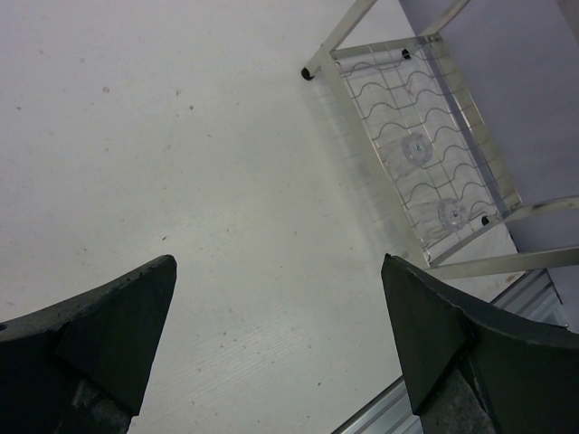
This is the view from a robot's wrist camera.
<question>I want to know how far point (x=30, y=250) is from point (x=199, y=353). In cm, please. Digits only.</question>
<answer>21.9</answer>
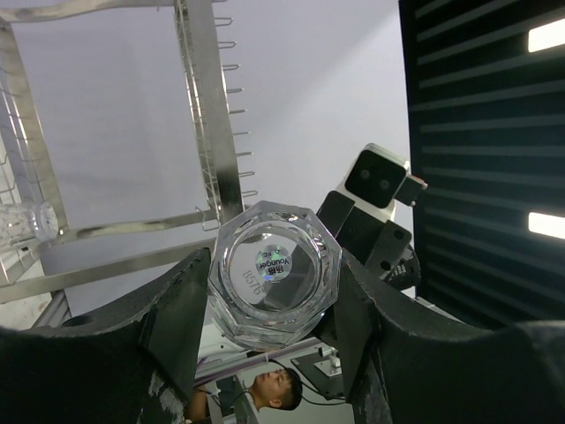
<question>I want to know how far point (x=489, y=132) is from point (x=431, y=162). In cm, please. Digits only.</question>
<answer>55.5</answer>
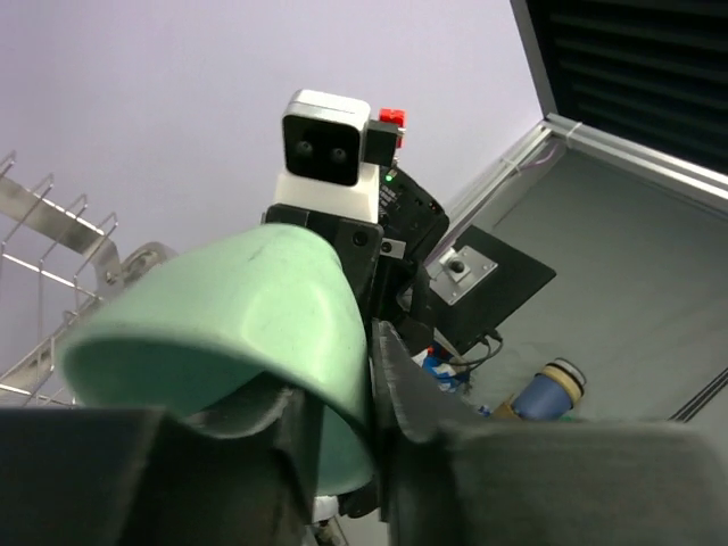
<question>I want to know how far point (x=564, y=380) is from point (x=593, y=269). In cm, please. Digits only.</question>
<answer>82.1</answer>
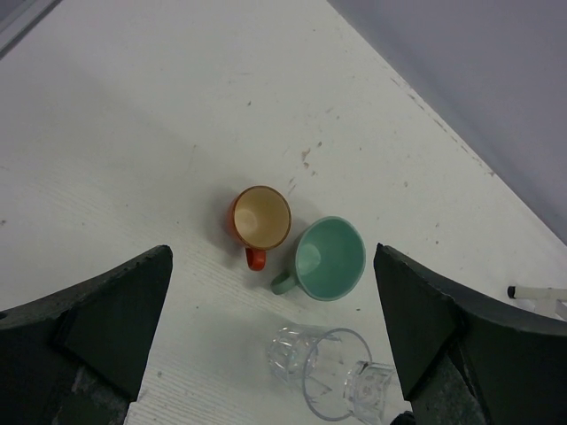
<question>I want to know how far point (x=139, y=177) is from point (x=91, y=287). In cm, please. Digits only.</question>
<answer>26.7</answer>
